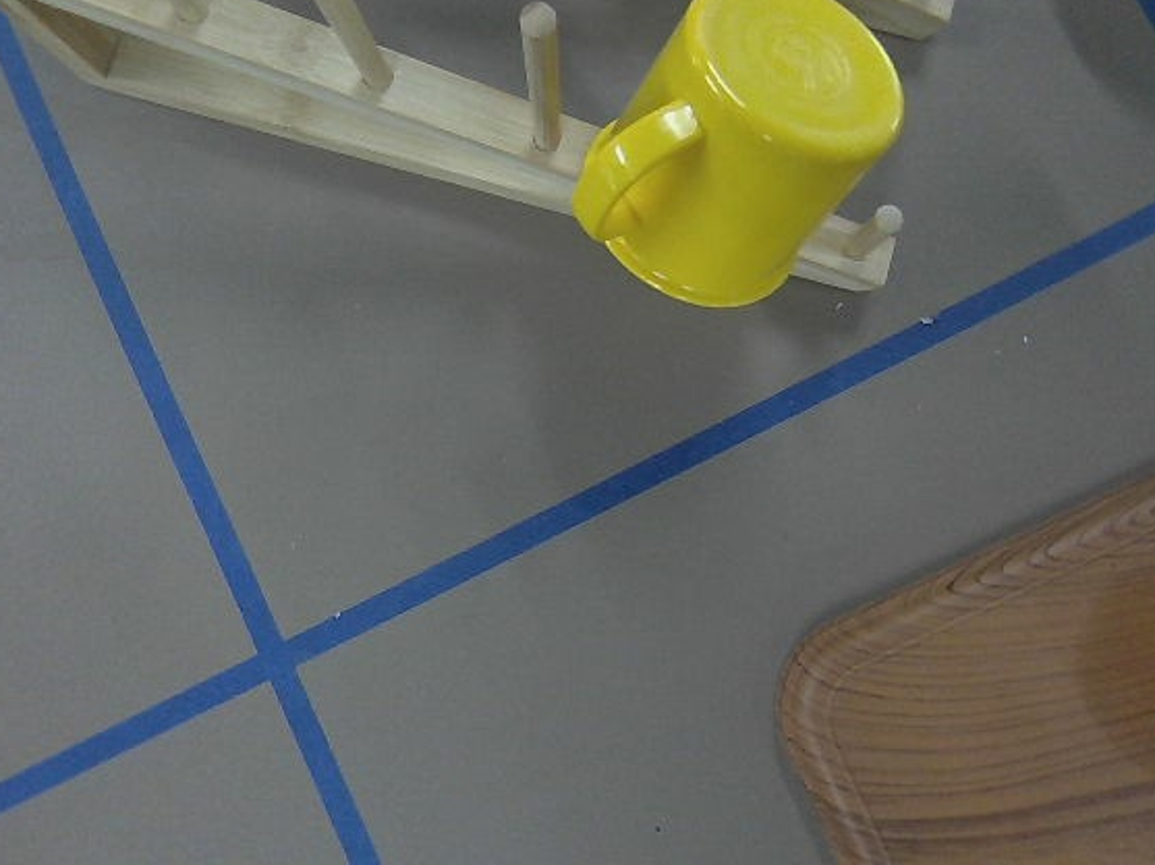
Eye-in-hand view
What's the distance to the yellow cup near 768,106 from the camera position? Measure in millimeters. Its depth is about 245 mm.
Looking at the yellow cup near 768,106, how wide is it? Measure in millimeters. 63 mm wide.
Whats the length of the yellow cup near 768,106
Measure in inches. Roughly 3.7 in at its longest.
